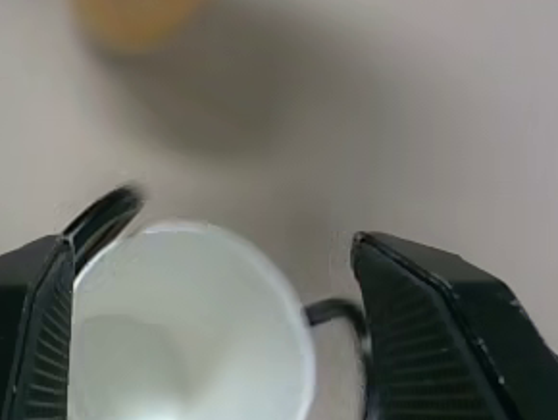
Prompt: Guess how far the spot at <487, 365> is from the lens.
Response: 7.4 cm

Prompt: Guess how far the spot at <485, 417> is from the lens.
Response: 7.1 cm

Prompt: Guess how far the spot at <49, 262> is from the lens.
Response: 8.4 cm

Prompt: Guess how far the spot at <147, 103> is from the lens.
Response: 33.5 cm

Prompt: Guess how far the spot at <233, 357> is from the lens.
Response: 26.5 cm

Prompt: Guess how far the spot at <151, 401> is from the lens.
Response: 29.2 cm

